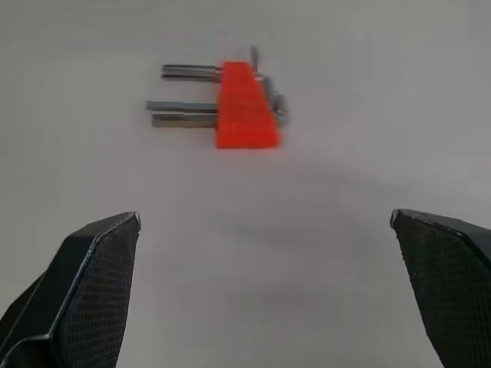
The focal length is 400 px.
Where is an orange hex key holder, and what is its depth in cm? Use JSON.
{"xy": [249, 112], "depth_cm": 19.7}
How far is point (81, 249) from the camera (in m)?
0.071
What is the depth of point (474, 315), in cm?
7.0
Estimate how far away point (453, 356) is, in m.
0.077
